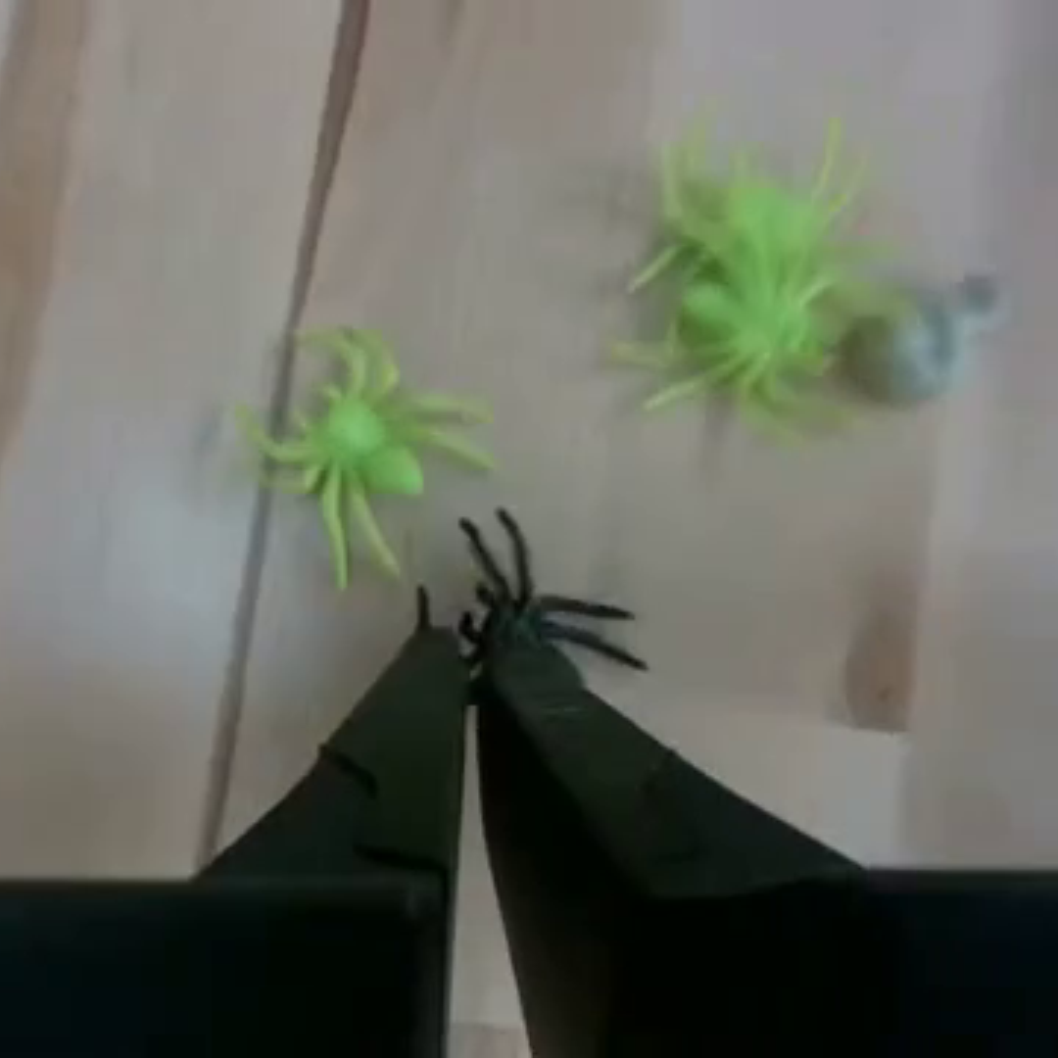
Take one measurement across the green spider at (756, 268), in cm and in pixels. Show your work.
Real size: about 2.8 cm
Opposite edges: (657, 258), (864, 279)
Size in pixels = sqrt((864 - 657)^2 + (279 - 258)^2) = 208 px
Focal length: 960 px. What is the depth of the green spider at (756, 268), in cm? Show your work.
Depth = focal length * real size / size in pixels = 960 * 2.8 / 208 = 12.9 cm
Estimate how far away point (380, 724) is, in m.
0.080
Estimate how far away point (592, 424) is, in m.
0.124
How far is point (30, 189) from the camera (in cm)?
12.5
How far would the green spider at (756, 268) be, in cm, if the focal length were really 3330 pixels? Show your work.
Depth = focal length * real size / size in pixels = 3330 * 2.8 / 208 = 44.8 cm
